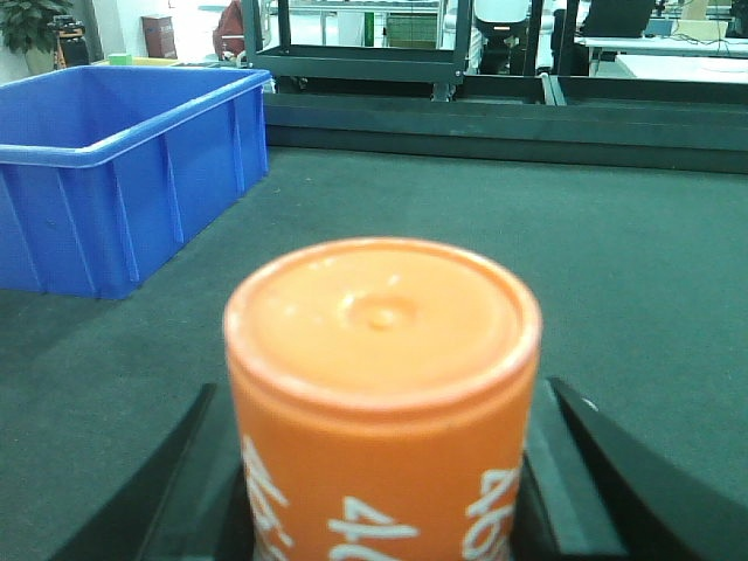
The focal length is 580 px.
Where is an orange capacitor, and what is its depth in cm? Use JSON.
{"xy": [382, 387], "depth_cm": 7.1}
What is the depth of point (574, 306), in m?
0.610
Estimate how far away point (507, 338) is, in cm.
7.8
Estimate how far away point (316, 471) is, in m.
0.073
